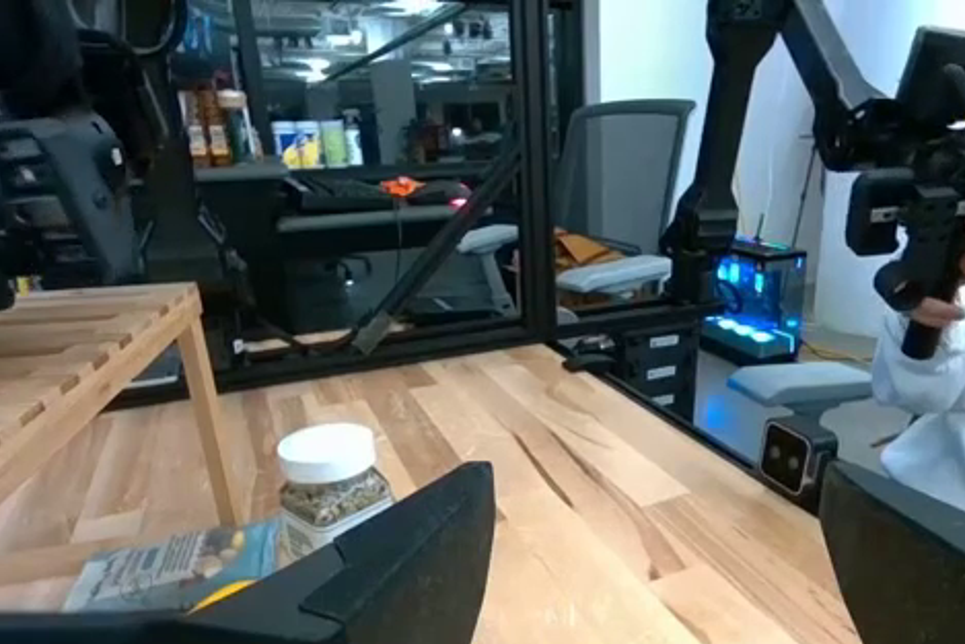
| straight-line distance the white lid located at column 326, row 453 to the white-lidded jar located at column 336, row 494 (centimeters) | 2.0 |
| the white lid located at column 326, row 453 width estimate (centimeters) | 4.2 |
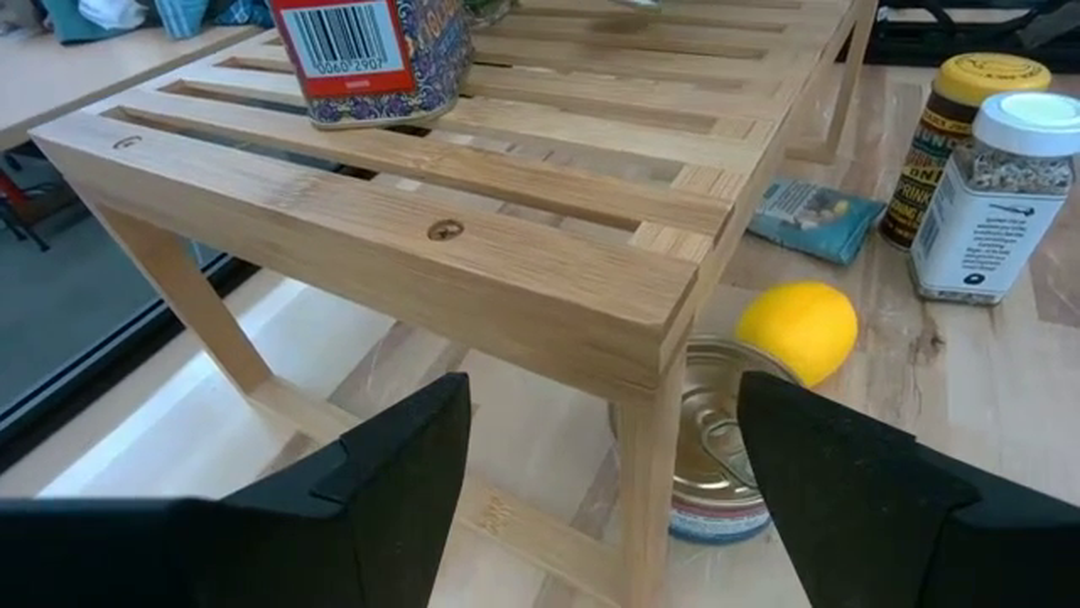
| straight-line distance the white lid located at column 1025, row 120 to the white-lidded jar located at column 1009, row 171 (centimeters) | 2.3 |
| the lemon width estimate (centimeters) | 5.0 |
